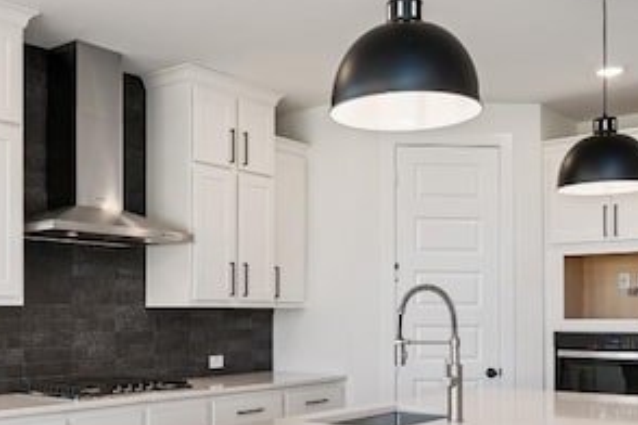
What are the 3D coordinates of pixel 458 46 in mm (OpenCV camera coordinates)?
(357, -420, 2204)

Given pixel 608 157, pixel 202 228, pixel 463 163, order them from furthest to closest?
pixel 463 163
pixel 202 228
pixel 608 157

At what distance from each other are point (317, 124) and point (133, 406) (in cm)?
247

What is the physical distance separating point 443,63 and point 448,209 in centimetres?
324

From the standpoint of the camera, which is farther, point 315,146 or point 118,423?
point 315,146

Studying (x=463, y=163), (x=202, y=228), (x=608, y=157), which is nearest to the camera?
(x=608, y=157)

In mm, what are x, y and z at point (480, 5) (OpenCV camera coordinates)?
(692, -881, 3721)

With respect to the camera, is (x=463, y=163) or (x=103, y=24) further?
(x=463, y=163)

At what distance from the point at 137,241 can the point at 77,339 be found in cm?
60

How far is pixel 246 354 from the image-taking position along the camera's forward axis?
5.30 m

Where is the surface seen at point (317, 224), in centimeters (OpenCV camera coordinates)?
(-1, 9, 539)

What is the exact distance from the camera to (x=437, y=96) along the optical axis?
97.2 inches

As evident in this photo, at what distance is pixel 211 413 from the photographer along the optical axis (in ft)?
13.4

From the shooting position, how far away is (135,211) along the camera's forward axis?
181 inches

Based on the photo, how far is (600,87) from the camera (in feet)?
16.7

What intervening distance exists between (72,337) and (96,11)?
1614 millimetres

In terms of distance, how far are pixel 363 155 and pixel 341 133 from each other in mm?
201

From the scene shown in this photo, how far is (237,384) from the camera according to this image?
14.3 ft

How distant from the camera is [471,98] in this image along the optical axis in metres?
2.21

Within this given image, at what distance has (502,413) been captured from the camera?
301 centimetres

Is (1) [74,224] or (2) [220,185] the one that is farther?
(2) [220,185]

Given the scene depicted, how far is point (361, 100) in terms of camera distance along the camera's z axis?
2.26 meters

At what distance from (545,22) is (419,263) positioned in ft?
5.88
